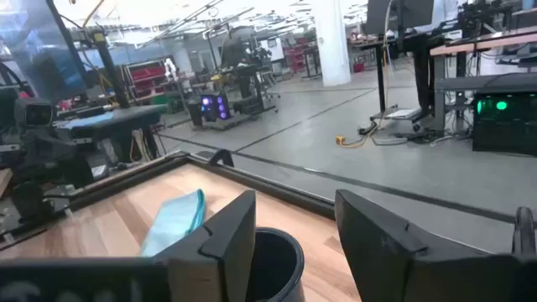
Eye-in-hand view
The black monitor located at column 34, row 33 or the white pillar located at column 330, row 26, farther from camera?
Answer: The white pillar is the more distant one.
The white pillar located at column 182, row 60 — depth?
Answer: The camera is 550.8 centimetres from the white pillar located at column 182, row 60.
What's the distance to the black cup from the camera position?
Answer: The camera is 26.5 centimetres from the black cup.
